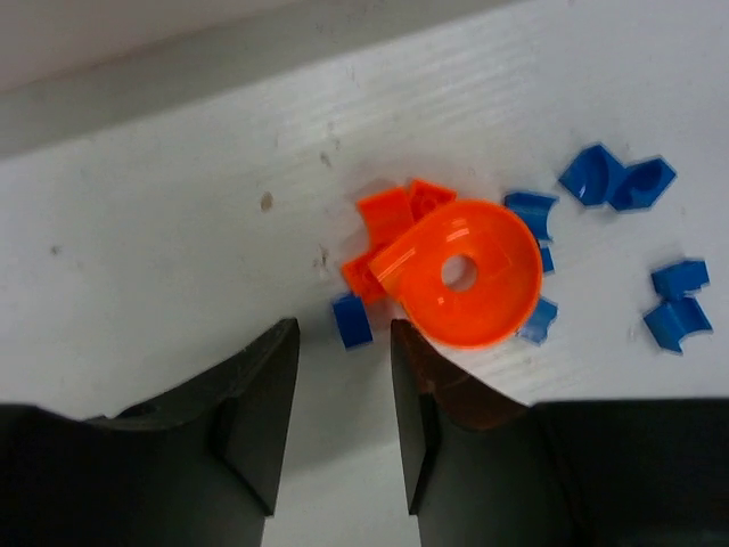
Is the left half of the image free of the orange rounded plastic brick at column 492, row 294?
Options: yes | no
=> yes
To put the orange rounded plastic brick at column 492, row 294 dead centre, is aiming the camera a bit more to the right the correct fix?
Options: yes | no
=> yes
